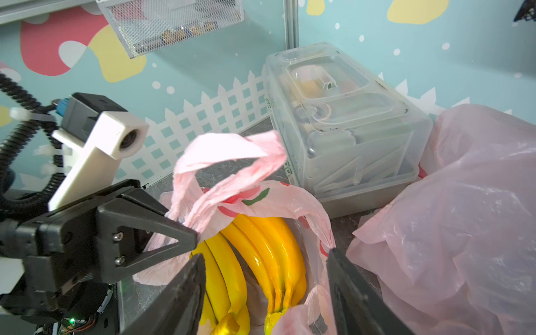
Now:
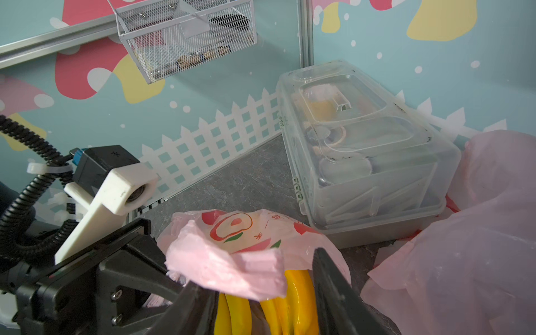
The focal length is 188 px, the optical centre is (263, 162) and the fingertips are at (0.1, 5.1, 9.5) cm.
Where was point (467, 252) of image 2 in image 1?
[436, 204]
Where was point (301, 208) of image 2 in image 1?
[290, 182]
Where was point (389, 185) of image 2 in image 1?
[371, 155]
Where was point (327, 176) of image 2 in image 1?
[316, 147]
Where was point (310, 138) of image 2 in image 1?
[299, 115]
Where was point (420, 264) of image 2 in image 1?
[397, 218]
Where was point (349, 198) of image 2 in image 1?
[335, 169]
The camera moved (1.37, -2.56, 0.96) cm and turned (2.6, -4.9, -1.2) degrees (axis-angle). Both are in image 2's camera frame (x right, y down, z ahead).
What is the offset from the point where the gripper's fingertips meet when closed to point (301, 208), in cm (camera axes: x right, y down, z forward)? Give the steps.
Same point in image 1: (290, 182)
Lens distortion: small, but non-square pixels can throw off triangulation
Depth ≈ 35.2 cm
Right of the camera ≈ 7.1 cm
Down from the camera ≈ 8.0 cm
From the fingertips = (right, down, depth) - fingertips = (7.1, 8.0, 35.2) - (0.1, 5.1, 9.5) = (7.0, 2.9, 25.7) cm
Would the fingertips close on that exact spot? no
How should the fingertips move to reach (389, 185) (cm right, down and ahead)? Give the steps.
Same point in image 1: (371, 155)
Lens distortion: small, but non-square pixels can throw off triangulation
Depth ≈ 27.4 cm
Right of the camera ≈ 18.4 cm
Down from the camera ≈ 3.1 cm
From the fingertips = (right, down, depth) - fingertips = (18.4, 3.1, 27.4) - (0.1, 5.1, 9.5) = (18.3, -2.0, 17.9) cm
Would the fingertips close on that exact spot? no
